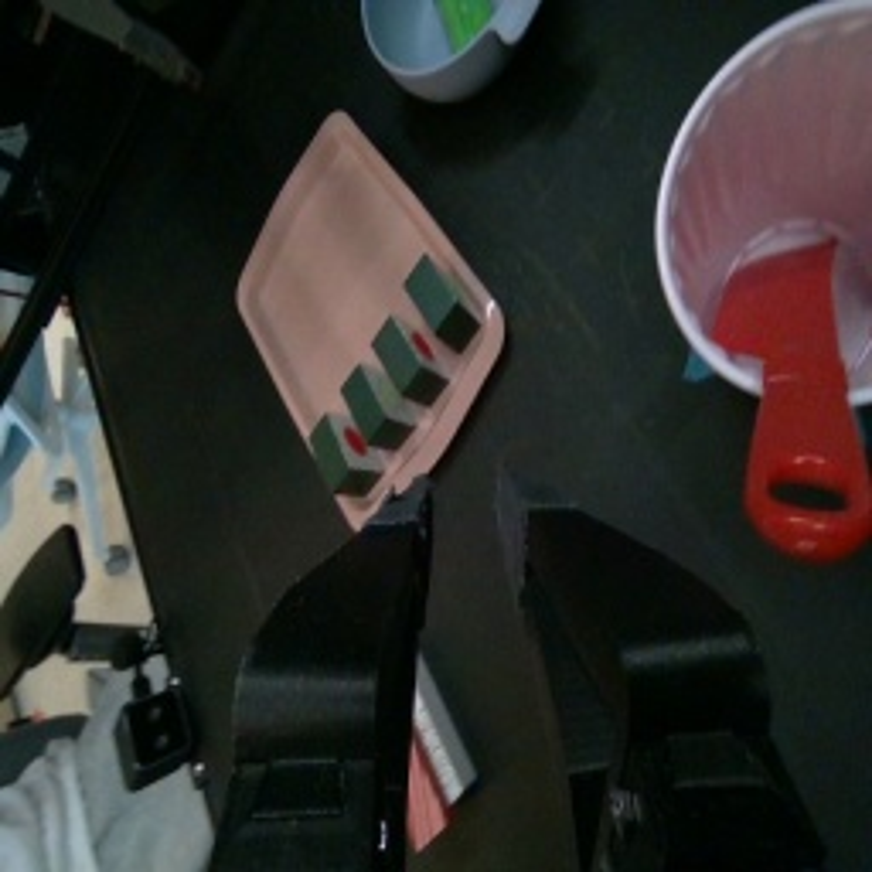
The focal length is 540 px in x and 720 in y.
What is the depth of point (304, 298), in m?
0.425
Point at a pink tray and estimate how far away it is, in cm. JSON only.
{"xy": [335, 257], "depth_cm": 41.3}
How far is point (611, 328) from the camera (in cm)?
30.7
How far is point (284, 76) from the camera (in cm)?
47.3
